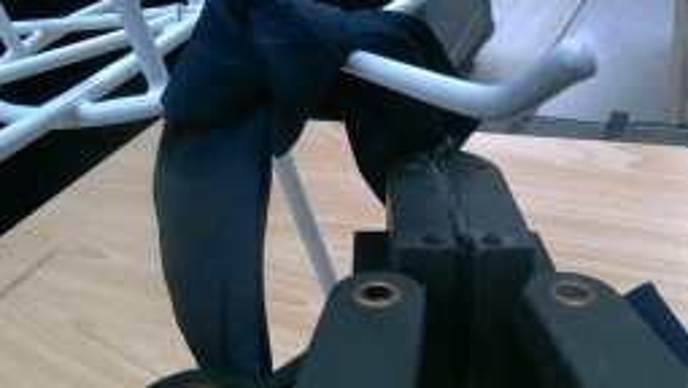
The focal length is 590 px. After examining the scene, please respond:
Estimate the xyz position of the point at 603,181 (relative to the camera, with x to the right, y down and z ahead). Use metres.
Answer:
(0.163, -0.008, 0.357)

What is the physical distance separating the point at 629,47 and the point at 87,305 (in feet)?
6.11

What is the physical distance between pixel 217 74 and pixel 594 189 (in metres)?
0.33

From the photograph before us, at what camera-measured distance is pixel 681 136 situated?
1393 millimetres

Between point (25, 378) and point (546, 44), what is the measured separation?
1946mm

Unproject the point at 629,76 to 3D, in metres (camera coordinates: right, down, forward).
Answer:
(0.850, -0.349, 1.662)

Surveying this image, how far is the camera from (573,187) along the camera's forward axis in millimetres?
360

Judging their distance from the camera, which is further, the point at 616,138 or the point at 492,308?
the point at 616,138

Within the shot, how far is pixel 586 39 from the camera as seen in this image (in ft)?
6.29

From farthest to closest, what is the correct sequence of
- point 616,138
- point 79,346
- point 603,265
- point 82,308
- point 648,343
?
point 616,138 → point 82,308 → point 79,346 → point 603,265 → point 648,343

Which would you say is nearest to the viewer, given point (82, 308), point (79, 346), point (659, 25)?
point (79, 346)

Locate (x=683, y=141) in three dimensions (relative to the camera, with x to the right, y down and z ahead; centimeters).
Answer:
(83.9, -12.9, 137.5)

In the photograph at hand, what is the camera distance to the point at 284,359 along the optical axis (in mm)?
315

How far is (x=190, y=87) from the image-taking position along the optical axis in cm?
7.7

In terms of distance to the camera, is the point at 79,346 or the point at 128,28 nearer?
the point at 128,28

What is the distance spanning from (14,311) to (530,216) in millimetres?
346

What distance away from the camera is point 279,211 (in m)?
0.42

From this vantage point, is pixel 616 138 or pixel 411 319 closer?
pixel 411 319

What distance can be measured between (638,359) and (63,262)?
0.46 m

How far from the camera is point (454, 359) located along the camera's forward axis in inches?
3.34

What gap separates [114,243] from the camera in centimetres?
44.8

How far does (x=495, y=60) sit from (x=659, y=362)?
2035mm

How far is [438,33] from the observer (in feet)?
5.33
